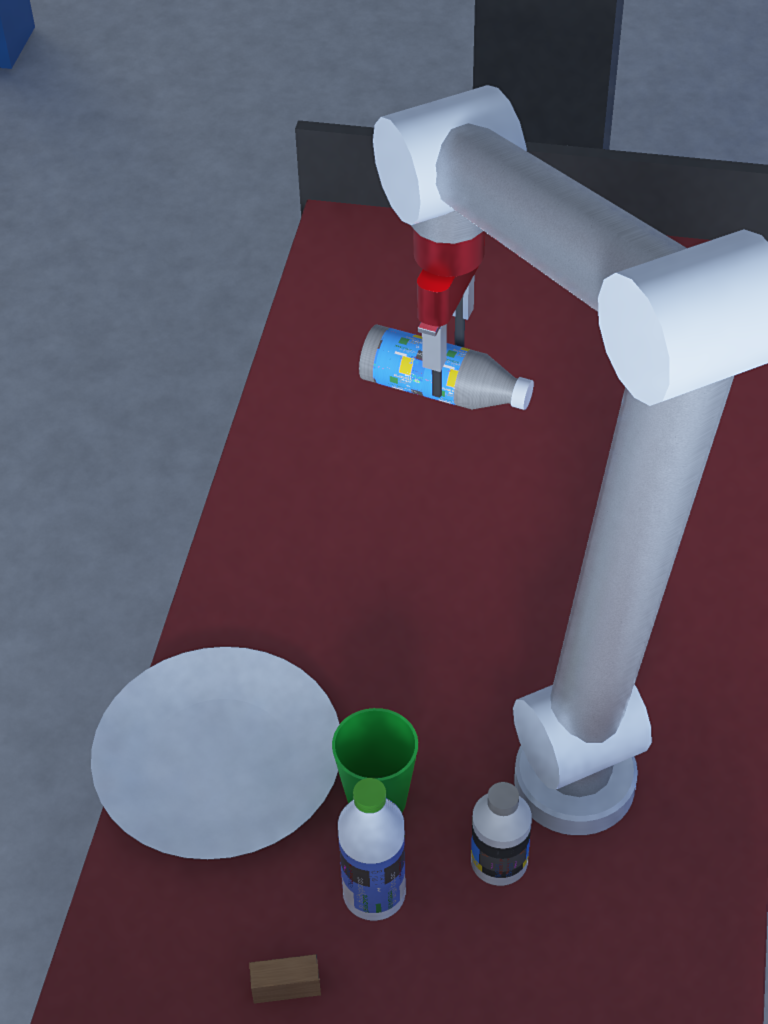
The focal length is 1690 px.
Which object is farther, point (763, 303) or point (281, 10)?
point (281, 10)

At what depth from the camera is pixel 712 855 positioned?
1706 millimetres

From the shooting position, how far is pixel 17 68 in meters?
4.04

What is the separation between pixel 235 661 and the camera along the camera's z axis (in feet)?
6.08

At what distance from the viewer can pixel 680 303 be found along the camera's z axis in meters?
1.12

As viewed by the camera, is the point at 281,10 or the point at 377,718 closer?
the point at 377,718

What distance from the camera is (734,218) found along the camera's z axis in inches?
90.67

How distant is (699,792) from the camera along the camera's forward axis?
1.75m

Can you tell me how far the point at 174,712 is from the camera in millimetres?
1828

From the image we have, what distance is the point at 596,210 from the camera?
4.131 feet

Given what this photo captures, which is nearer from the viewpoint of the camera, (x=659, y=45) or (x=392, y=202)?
(x=392, y=202)

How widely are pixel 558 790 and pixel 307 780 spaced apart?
0.855ft

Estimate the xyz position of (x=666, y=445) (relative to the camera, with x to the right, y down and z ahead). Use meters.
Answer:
(0.208, -0.049, 1.241)

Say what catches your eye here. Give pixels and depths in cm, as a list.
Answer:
- cup (376, 752): 174.6 cm
- block (284, 978): 159.0 cm

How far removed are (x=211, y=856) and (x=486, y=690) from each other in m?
0.36

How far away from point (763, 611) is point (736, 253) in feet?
2.73

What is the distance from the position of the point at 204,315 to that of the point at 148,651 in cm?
85.2

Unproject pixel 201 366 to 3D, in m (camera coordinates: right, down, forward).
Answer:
(-0.363, -0.289, 3.351)
